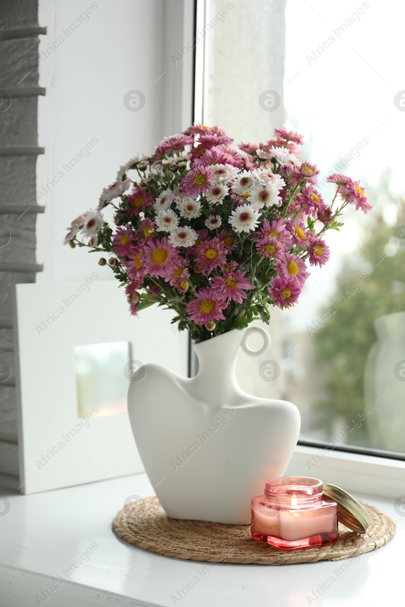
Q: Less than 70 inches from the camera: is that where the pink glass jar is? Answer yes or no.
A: yes
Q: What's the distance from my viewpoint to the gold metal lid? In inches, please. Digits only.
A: 38
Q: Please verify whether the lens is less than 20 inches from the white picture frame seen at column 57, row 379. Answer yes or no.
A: no
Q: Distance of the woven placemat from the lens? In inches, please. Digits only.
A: 39
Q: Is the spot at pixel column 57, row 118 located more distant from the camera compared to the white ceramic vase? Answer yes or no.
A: yes
